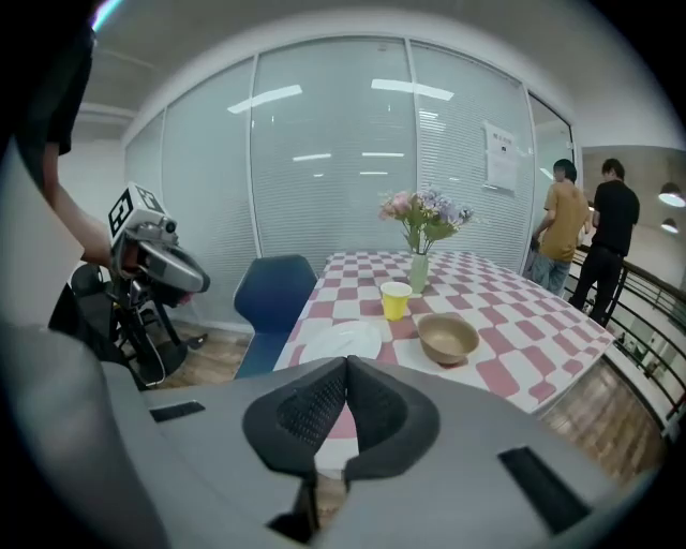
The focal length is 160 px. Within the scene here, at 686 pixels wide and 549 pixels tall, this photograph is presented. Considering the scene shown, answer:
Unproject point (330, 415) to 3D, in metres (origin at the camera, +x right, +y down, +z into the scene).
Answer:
(-0.010, 0.087, 0.085)

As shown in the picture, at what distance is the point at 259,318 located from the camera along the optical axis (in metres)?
0.80

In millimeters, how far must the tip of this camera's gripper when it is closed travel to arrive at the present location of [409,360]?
233

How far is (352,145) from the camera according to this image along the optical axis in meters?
0.89

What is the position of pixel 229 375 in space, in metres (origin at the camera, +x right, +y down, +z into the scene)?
(-0.904, 0.772, 1.001)

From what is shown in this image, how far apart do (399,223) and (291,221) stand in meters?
0.75

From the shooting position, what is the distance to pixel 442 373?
0.782 feet

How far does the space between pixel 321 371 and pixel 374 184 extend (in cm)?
112.4

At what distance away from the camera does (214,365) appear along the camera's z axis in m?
1.06

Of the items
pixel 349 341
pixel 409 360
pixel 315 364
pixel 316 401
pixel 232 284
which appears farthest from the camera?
pixel 232 284

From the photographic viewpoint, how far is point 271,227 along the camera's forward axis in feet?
3.59

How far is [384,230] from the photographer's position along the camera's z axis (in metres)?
1.08

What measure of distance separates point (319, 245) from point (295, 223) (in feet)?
0.76

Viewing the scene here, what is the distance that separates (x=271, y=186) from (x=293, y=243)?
0.44 metres

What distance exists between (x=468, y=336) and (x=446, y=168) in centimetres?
115.6

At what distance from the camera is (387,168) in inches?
36.78

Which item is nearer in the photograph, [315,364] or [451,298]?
[315,364]

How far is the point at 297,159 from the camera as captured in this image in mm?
925

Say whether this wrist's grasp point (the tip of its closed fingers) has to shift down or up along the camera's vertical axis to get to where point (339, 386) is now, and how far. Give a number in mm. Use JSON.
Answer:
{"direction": "down", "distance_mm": 19}

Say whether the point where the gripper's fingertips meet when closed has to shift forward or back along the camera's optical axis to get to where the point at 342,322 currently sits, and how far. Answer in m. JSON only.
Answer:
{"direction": "forward", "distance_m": 0.288}

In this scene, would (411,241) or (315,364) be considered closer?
(315,364)

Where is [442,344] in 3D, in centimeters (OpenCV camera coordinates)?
(20.1, 14.2, 29.8)

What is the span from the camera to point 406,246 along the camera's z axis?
43.57 inches

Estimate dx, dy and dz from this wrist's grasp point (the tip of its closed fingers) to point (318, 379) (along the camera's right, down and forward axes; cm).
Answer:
(-0.7, 0.1, -2.9)

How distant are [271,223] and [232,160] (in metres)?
0.60

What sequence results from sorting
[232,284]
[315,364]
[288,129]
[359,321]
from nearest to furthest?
[315,364]
[359,321]
[288,129]
[232,284]

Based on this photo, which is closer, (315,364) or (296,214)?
(315,364)
